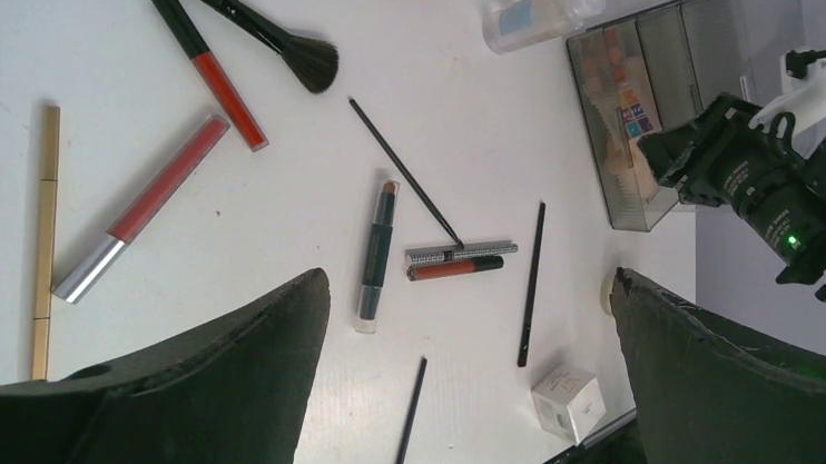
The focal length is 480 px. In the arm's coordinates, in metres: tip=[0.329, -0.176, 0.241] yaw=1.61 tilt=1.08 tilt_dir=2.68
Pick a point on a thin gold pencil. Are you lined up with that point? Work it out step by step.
Thin gold pencil: pixel (50, 114)
Going straight down, the gripper lands at: (245, 249)
Offset right in the picture ≈ -0.099 m
Offset up in the picture ≈ 0.077 m
Picture right, in the arm's axes = (cos(yaw), sin(yaw)) = (cos(1.61), sin(1.61)) = (-0.039, 0.999)
Picture up, in the arm's axes = (-sin(yaw), cos(yaw)) = (-0.999, -0.039)
Move = offset right × picture right + offset up × picture up = -0.099 × (-0.039, 0.999) + 0.077 × (-0.999, -0.039) = (-0.073, -0.102) m
New position = tip + move = (0.329, -0.176) + (-0.073, -0.102) = (0.256, -0.278) m
Length of the move = √((-0.073)² + (-0.102)²) = 0.125 m
Lined up (within 0.02 m)? 0.125 ≥ 0.02, so no
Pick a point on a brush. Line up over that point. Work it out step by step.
Brush: pixel (310, 55)
Going straight down, the gripper lands at: (245, 249)
Offset right in the picture ≈ 0.037 m
Offset up in the picture ≈ 0.135 m
Picture right, in the arm's axes = (cos(yaw), sin(yaw)) = (cos(1.61), sin(1.61)) = (-0.039, 0.999)
Picture up, in the arm's axes = (-sin(yaw), cos(yaw)) = (-0.999, -0.039)
Move = offset right × picture right + offset up × picture up = 0.037 × (-0.039, 0.999) + 0.135 × (-0.999, -0.039) = (-0.136, 0.032) m
New position = tip + move = (0.329, -0.176) + (-0.136, 0.032) = (0.193, -0.144) m
Length of the move = √((-0.136)² + 0.032²) = 0.140 m
Lined up to begin with (within 0.02 m)? 0.140 ≥ 0.02, so no
